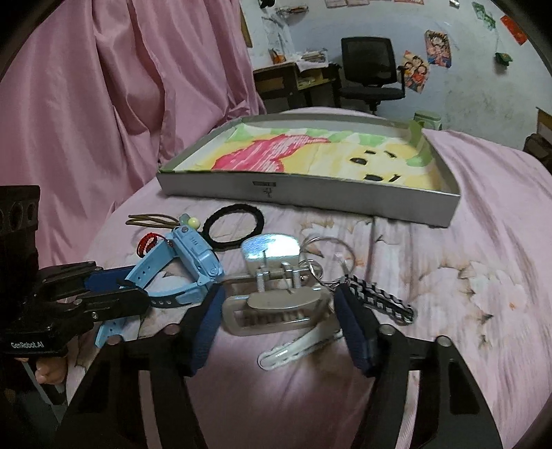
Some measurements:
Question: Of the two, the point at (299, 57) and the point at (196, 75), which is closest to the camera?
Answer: The point at (196, 75).

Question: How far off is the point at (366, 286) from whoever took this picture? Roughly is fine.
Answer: 12 cm.

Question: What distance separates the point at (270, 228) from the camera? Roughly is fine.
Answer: 18 cm.

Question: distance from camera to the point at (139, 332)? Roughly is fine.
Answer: 11 cm.

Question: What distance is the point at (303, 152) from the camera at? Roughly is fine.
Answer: 28 cm.

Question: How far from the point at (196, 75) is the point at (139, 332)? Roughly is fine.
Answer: 92 cm.

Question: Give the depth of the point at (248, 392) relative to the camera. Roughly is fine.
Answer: 9 cm.

